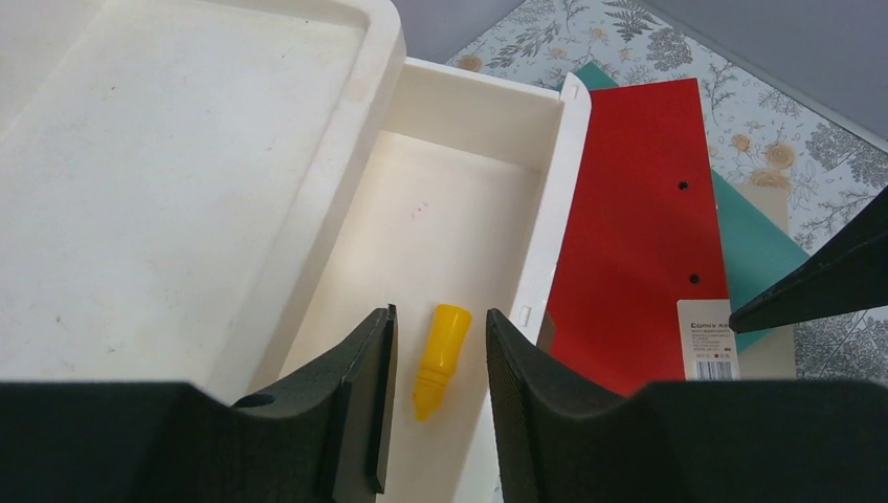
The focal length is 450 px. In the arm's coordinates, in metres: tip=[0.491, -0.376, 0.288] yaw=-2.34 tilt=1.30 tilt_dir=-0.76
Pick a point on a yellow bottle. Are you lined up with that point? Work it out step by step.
Yellow bottle: pixel (451, 320)
Where the gripper would land if it went straight down: (451, 368)
Gap right in the image ≈ 0.000 m
Gap up in the image ≈ 0.024 m
Image right, in the arm's axes = (cos(yaw), sin(yaw)) = (cos(-2.34), sin(-2.34)) = (-0.696, -0.718)
Image up, in the arm's axes = (-sin(yaw), cos(yaw)) = (0.718, -0.696)
Move = gap right * image right + gap up * image up = 0.000 * (-0.696, -0.718) + 0.024 * (0.718, -0.696) = (0.017, -0.017) m
Target = tip + move = (0.491, -0.376) + (0.017, -0.017) = (0.508, -0.393) m
Length of the move = sqrt(0.017^2 + (-0.017)^2) = 0.024 m
Lined up (within 0.02 m)? 0.024 >= 0.02, so no
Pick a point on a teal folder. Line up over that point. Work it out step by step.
Teal folder: pixel (762, 256)
Where the gripper would land if it went straight down: (451, 368)
Gap right in the image ≈ 0.268 m
Gap up in the image ≈ 0.116 m
Image right, in the arm's axes = (cos(yaw), sin(yaw)) = (cos(-2.34), sin(-2.34)) = (-0.696, -0.718)
Image up, in the arm's axes = (-sin(yaw), cos(yaw)) = (0.718, -0.696)
Move = gap right * image right + gap up * image up = 0.268 * (-0.696, -0.718) + 0.116 * (0.718, -0.696) = (-0.103, -0.273) m
Target = tip + move = (0.491, -0.376) + (-0.103, -0.273) = (0.388, -0.649) m
Length of the move = sqrt((-0.103)^2 + (-0.273)^2) = 0.292 m
Already lined up (within 0.02 m)? 0.292 >= 0.02, so no
